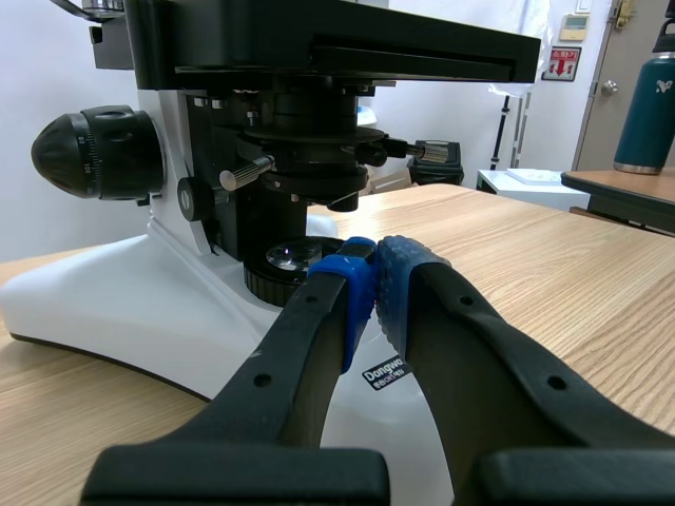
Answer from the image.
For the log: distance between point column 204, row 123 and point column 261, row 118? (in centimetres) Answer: Close to 4.2 centimetres.
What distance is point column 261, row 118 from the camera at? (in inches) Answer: That's 7.0 inches.
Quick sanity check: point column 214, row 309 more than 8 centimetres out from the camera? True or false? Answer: True.
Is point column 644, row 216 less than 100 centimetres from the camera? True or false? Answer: True.
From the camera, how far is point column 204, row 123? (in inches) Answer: Close to 7.9 inches.
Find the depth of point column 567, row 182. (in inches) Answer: Its depth is about 34.8 inches.
